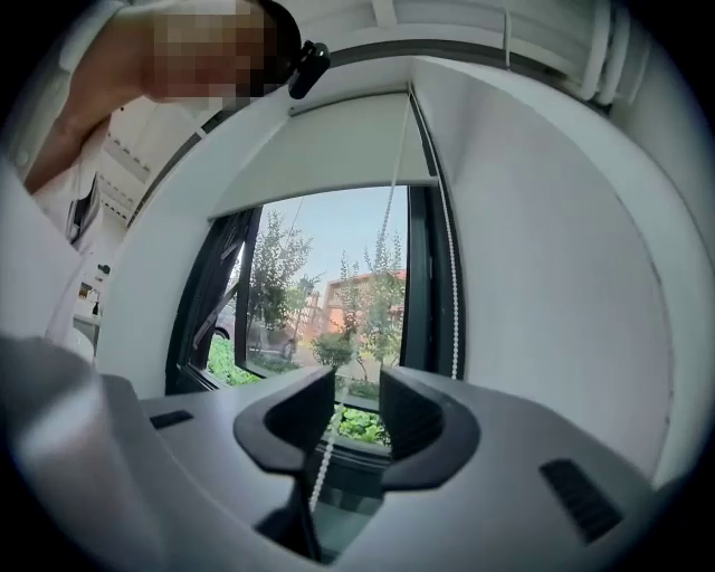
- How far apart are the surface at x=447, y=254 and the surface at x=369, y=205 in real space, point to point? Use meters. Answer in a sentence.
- It's about 0.358 m.
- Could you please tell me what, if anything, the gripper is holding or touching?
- Nothing clearly held; a beaded chain passes between its jaws
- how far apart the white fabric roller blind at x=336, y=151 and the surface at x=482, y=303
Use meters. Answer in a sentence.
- They're about 0.525 m apart.
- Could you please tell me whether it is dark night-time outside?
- No, it is daylight outside.
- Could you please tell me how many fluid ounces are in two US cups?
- There are 16 US fluid ounces in two US cups.
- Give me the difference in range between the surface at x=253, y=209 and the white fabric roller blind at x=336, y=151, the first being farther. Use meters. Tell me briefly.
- 0.217 m.
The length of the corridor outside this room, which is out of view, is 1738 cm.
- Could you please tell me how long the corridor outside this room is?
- 1738 cm
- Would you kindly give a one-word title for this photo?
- Window
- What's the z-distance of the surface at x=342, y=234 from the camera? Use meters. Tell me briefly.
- Roughly 0.540 m from the viewpoint.
